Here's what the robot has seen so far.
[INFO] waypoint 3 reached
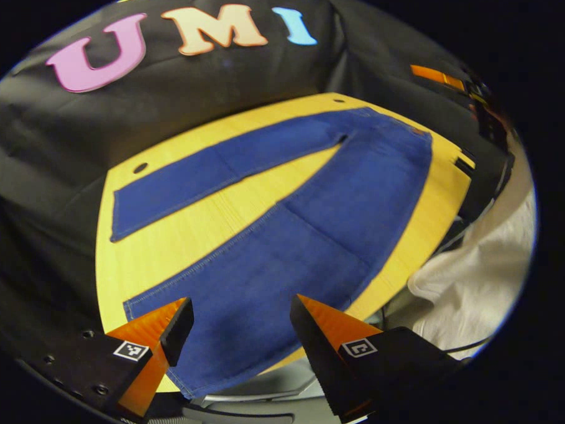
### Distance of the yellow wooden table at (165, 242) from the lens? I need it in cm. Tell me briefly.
That's 27.5 cm.

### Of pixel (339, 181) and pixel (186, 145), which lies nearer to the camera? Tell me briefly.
Pixel (339, 181) is the nearer one.

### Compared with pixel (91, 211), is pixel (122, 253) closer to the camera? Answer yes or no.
Yes

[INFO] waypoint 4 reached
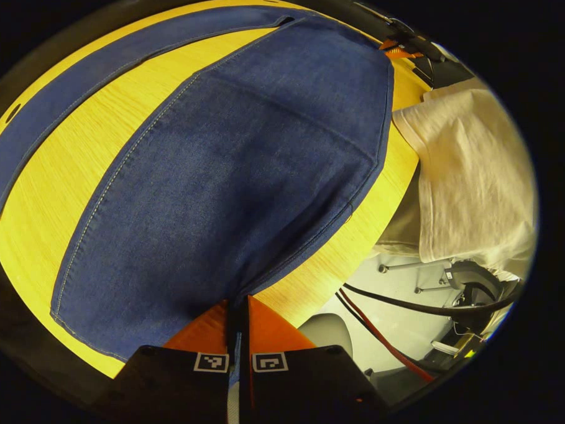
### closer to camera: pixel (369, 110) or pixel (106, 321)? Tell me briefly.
Pixel (106, 321) is in front.

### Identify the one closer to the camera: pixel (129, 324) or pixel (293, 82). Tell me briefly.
I'd say pixel (129, 324).

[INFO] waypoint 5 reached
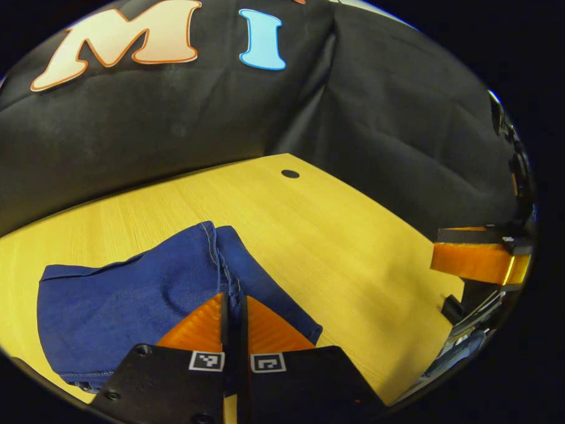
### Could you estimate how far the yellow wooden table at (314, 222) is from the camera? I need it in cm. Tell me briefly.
Looks like 40.3 cm.

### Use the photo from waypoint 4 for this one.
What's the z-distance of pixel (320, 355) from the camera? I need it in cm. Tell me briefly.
It's roughly 6.5 cm from the lens.

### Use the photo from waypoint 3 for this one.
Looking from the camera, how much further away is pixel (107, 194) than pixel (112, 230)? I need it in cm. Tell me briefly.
9.4 cm behind.

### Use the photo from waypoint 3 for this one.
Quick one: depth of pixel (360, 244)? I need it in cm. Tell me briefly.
It's 26.7 cm away.

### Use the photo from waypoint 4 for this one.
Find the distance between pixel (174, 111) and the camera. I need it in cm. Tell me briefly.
13.3 cm, roughly.

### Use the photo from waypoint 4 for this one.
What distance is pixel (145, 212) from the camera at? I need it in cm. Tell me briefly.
About 12.1 cm.

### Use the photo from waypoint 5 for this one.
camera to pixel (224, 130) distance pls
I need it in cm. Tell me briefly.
About 45.7 cm from the camera.

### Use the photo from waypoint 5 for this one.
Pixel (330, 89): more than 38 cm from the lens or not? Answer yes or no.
Yes

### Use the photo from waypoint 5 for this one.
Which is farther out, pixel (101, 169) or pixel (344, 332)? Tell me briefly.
I think pixel (101, 169).

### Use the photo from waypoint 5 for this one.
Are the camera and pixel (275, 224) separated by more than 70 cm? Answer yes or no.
No

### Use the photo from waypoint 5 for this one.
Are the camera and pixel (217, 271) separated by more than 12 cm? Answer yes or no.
Yes

